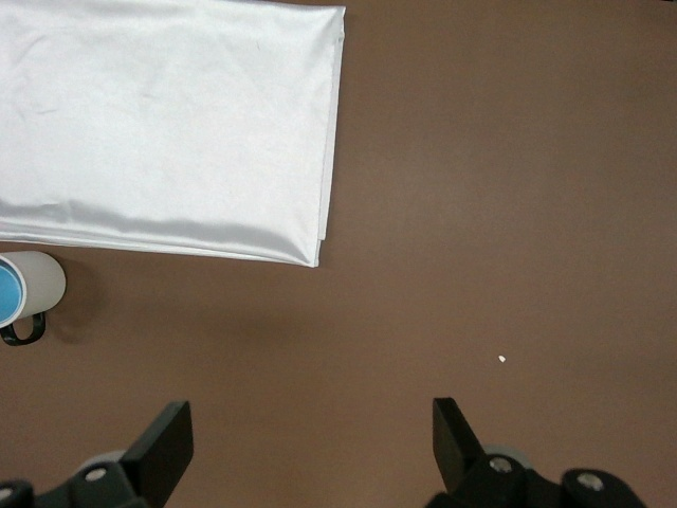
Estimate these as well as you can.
Query: Depth estimate for pixel <523, 265>, please. Answer in metres.
Result: 0.578 m
Query: what depth is pixel <400, 418> at
Answer in metres.
Result: 0.588 m
Query: What's the camera's distance to pixel <235, 310> in metres?
Result: 0.577 m
Query: Is distance camera to pixel <465, 399> smaller than 0.9 m?
Result: yes
Query: What's the depth to pixel <249, 119> in metres?
Result: 0.560 m
Query: what's the real distance pixel <400, 418> to pixel <235, 310>
Answer in metres.
Result: 0.283 m
